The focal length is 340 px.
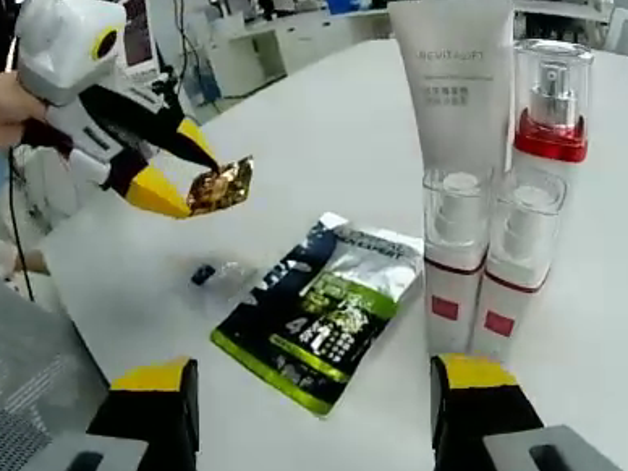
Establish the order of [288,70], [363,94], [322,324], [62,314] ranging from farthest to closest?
1. [288,70]
2. [363,94]
3. [62,314]
4. [322,324]

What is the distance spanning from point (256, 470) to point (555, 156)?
0.23 m

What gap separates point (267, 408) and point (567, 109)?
234 mm

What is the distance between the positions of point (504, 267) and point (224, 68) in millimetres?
3779

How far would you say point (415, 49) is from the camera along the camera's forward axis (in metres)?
0.14

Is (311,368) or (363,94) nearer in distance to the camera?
(311,368)

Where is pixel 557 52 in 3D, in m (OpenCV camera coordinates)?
(0.108, -0.078, 0.106)

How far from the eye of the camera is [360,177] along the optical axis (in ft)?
1.25

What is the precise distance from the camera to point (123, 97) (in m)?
0.23

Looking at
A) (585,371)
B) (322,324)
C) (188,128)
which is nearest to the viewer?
(585,371)

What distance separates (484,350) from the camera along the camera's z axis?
16.6 cm

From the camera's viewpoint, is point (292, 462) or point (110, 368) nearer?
point (292, 462)

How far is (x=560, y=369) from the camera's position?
0.520ft

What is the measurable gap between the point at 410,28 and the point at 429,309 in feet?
0.47

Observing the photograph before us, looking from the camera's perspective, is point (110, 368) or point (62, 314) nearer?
point (110, 368)

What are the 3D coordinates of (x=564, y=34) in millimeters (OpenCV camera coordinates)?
(2049, -1586, 1869)

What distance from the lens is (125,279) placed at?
1.114 ft

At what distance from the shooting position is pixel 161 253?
0.36 m

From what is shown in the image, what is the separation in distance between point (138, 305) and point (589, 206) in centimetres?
44.7

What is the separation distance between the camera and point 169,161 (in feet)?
1.93

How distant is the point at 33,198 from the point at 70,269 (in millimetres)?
1585

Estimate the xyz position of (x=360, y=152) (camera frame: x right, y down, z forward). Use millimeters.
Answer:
(59, -105, 426)

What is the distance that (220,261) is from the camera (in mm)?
325
